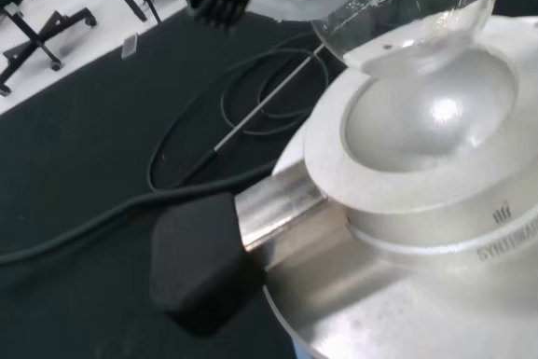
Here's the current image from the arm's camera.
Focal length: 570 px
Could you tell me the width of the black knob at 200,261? To grasp the black knob at 200,261, the gripper must open about 0.031 meters.
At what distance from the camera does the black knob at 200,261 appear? The black knob at 200,261 appears at a camera distance of 0.169 meters.
